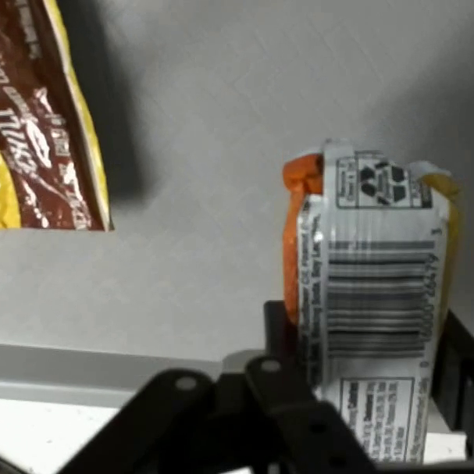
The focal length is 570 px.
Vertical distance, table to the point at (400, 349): 93 millimeters
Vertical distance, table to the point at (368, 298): 91 millimeters
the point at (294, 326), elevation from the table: 85 millimeters
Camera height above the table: 210 millimeters
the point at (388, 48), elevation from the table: 0 millimeters
